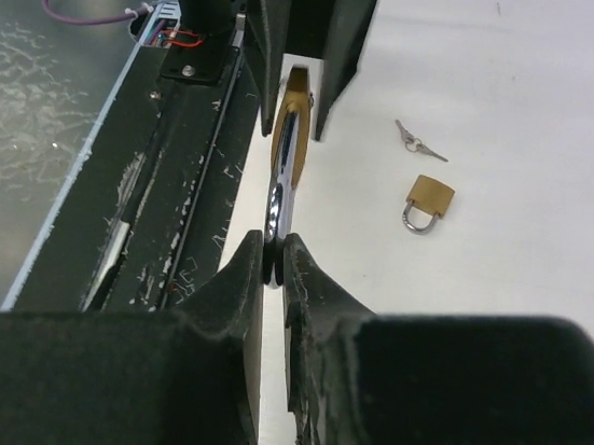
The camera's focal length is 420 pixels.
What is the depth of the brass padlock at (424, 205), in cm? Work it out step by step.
True span ≈ 3.7 cm
Edges: (407, 197), (443, 215)
Span in pixels = √((443 − 407)² + (215 − 197)²) = 40 px
Distance from the camera = focal length × true span ÷ span in pixels = 420 × 3.7 ÷ 40 = 38.9 cm
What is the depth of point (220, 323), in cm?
7.3
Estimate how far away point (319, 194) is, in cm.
41.4
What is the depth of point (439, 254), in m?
0.380
